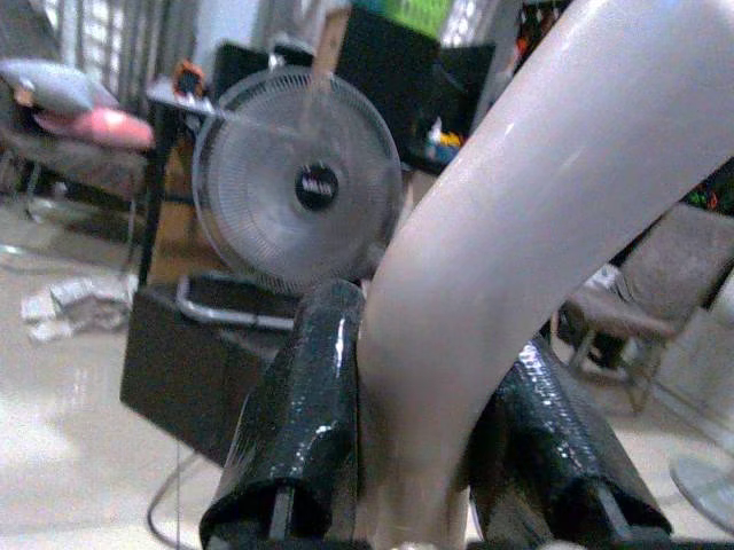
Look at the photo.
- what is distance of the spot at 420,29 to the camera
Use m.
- Around 1.129 m.
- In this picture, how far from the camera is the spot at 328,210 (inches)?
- Around 34.4 in.
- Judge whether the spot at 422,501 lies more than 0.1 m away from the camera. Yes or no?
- No.
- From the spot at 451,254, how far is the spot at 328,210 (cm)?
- Around 82.8 cm.
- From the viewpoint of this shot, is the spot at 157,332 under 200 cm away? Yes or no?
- Yes.
